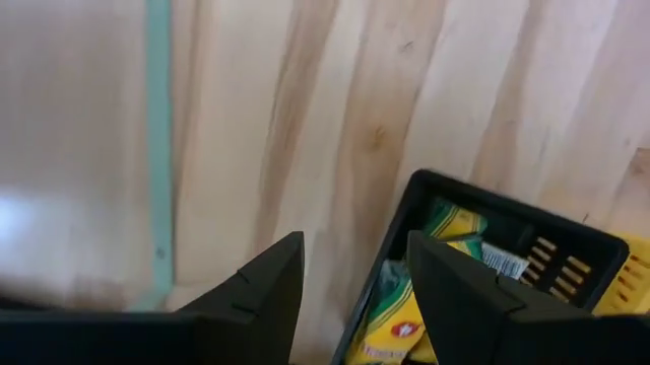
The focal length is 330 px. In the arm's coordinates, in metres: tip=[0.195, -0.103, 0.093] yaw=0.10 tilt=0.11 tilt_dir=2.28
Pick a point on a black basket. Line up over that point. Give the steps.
Black basket: at (579, 253)
Where the gripper would land: (354, 172)
Error right in the image ≈ 0.118 m
Error up in the image ≈ -0.033 m
Image right, in the arm's axes = (cos(yaw), sin(yaw)) = (cos(0.10), sin(0.10)) = (0.995, 0.100)
Image up, in the arm's axes = (-sin(yaw), cos(yaw)) = (-0.100, 0.995)
Move = error right * image right + error up * image up = 0.118 * (0.995, 0.100) + (-0.033) * (-0.100, 0.995) = (0.121, -0.021) m
New position = tip + move = (0.195, -0.103) + (0.121, -0.021) = (0.316, -0.124) m
Length of the move = sqrt(0.121^2 + (-0.021)^2) = 0.123 m
Lined up before moving (within 0.02 m)? 0.123 >= 0.02, so no
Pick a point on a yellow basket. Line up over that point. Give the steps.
Yellow basket: at (626, 297)
Where the gripper would land: (354, 172)
Error right in the image ≈ 0.141 m
Error up in the image ≈ -0.054 m
Image right, in the arm's axes = (cos(yaw), sin(yaw)) = (cos(0.10), sin(0.10)) = (0.995, 0.100)
Image up, in the arm's axes = (-sin(yaw), cos(yaw)) = (-0.100, 0.995)
Move = error right * image right + error up * image up = 0.141 * (0.995, 0.100) + (-0.054) * (-0.100, 0.995) = (0.146, -0.040) m
New position = tip + move = (0.195, -0.103) + (0.146, -0.040) = (0.341, -0.143) m
Length of the move = sqrt(0.146^2 + (-0.040)^2) = 0.151 m
Lined up before moving (within 0.02 m)? 0.151 >= 0.02, so no
